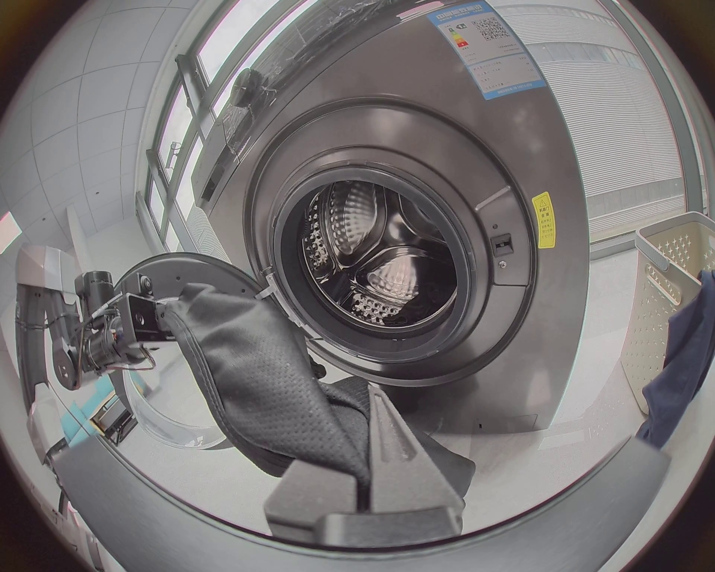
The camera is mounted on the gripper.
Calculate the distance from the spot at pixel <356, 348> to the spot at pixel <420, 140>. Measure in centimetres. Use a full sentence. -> The spot at pixel <420, 140> lies at a distance from the spot at pixel <356, 348> of about 33.5cm.
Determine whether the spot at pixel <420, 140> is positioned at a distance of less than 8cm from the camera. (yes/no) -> no
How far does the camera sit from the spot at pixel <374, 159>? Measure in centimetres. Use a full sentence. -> From where the picture was taken, the spot at pixel <374, 159> is about 18.3cm away.
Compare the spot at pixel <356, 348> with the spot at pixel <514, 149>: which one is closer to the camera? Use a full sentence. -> Of the spot at pixel <356, 348> and the spot at pixel <514, 149>, nearest the camera position is the spot at pixel <514, 149>.
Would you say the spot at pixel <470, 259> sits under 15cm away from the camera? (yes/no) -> no
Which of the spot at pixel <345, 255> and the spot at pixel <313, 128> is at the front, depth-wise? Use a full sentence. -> Of the spot at pixel <313, 128> and the spot at pixel <345, 255>, the one nearer the lens is the spot at pixel <313, 128>.
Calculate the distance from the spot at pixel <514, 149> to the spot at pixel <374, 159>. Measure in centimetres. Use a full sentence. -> The distance from the spot at pixel <514, 149> to the spot at pixel <374, 159> is 13.6cm.
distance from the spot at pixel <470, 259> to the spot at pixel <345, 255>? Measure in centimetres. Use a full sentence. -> The spot at pixel <470, 259> and the spot at pixel <345, 255> sit about 47.2cm from each other.
